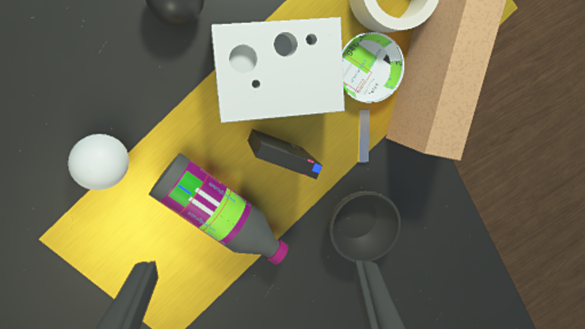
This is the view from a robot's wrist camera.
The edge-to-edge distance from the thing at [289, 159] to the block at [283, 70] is 2.3 cm.
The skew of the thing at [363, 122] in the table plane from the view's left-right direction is 90 deg.
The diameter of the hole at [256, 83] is 1.0 cm.
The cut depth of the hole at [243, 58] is 1.4 cm.
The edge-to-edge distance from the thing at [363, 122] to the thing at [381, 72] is 1.6 cm.
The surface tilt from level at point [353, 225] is 0 deg.
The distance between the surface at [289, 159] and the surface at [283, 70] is 10.1 cm.
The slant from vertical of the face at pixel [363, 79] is 90 deg.
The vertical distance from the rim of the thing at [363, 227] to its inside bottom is 3.5 cm.
